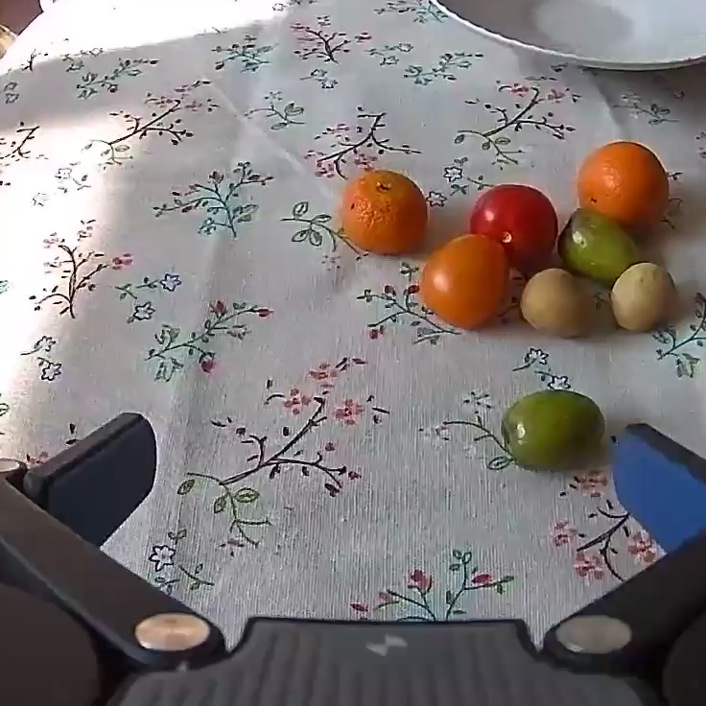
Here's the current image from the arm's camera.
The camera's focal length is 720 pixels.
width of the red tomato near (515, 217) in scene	37 millimetres.
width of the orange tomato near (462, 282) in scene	34 millimetres.
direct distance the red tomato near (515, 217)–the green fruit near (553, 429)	93 millimetres.
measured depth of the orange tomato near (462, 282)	268 millimetres.
